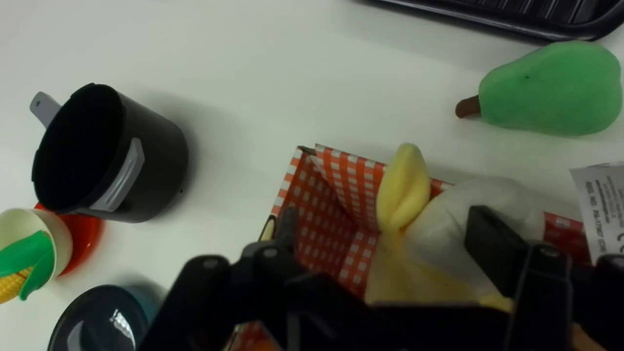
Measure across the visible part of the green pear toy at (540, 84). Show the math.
True size ≈ 5.8 cm
Edge pixels: (536, 132), (544, 46)
Size in the image = √((544 - 536)² + (132 - 46)²) = 86 px
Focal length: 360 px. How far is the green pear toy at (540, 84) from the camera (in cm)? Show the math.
Distance from the camera = focal length × true size / size in the image = 360 × 5.8 / 86 = 24.3 cm
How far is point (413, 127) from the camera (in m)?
0.309
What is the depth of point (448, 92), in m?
0.308
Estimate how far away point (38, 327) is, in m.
0.369
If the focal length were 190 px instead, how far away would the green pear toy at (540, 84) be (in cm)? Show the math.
Distance from the camera = focal length × true size / size in the image = 190 × 5.8 / 86 = 12.8 cm
